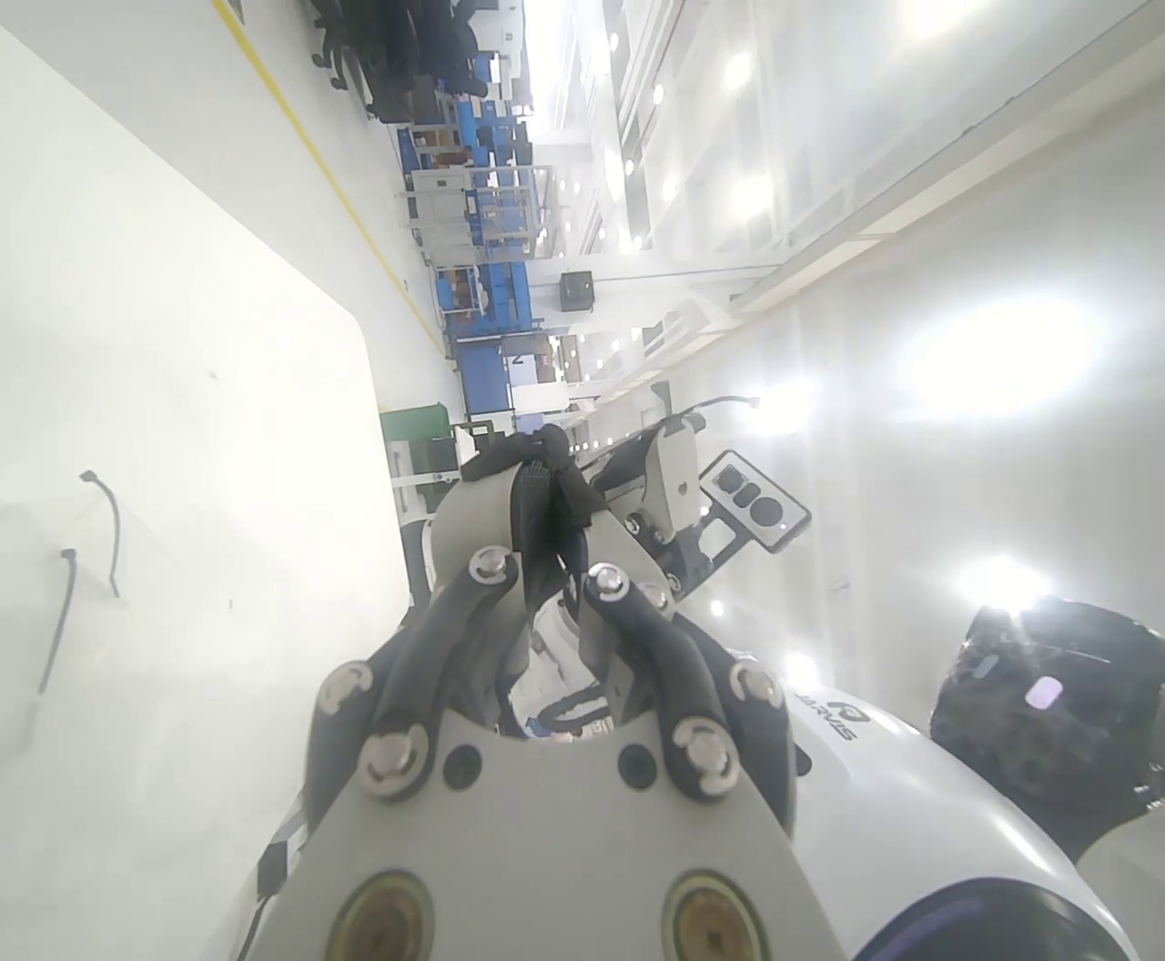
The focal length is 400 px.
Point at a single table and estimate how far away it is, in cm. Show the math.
Pixel: (183, 273)
Endpoints: (202, 194), (202, 946)
Size in the image = 946 - 194 = 752 px
Physical size ~ 61.2 cm
Distance from the camera = focal length * physical size / size in the image = 400 * 61.2 / 752 = 32.6 cm
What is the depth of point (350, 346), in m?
0.723
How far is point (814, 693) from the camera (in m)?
0.439
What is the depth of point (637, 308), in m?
5.924
